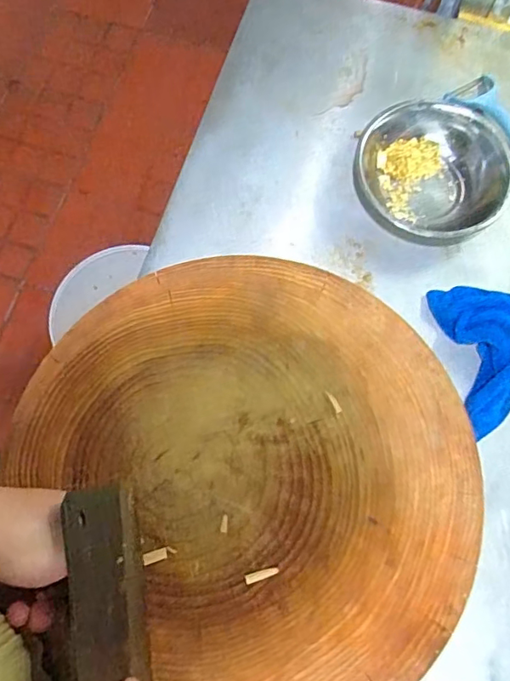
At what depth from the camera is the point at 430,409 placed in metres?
0.457

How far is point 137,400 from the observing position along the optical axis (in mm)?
462

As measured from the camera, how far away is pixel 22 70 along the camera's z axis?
1678mm

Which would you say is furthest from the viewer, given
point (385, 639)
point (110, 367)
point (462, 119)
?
point (462, 119)

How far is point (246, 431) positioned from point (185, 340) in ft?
0.315

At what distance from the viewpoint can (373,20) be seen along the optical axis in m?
0.697

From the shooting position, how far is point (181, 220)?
610mm

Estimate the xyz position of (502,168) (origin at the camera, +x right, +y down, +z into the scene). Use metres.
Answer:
(0.263, -0.183, 0.562)

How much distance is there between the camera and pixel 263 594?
0.418m

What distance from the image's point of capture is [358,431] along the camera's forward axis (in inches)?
17.84

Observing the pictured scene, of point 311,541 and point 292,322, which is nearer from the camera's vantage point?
point 311,541

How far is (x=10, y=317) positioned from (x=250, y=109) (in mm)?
1039

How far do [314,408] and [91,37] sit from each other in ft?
5.954

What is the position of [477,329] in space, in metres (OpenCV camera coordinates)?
(0.229, -0.011, 0.550)

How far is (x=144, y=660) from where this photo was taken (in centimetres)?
36.4

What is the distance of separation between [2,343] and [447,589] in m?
1.289

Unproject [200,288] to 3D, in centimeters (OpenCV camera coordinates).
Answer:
(-5.0, -4.8, 49.0)

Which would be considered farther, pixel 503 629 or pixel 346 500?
pixel 503 629

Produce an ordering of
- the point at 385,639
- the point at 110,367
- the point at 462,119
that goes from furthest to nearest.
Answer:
the point at 462,119 > the point at 110,367 > the point at 385,639

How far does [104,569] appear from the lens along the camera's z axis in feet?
1.103

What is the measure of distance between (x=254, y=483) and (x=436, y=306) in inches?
10.86

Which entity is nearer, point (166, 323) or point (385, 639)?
point (385, 639)

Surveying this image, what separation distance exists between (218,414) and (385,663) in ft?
0.740
